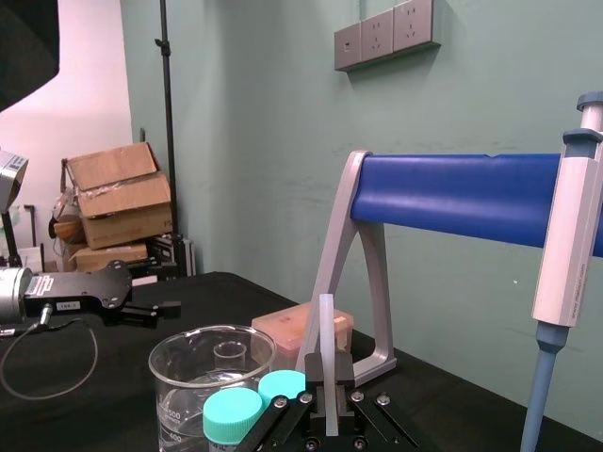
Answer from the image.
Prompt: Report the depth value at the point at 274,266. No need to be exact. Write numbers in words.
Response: Fifty inches

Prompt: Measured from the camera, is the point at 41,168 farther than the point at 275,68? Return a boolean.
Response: True

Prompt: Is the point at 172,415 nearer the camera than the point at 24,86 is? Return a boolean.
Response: True

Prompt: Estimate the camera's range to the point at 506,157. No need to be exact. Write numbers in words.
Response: Eleven inches

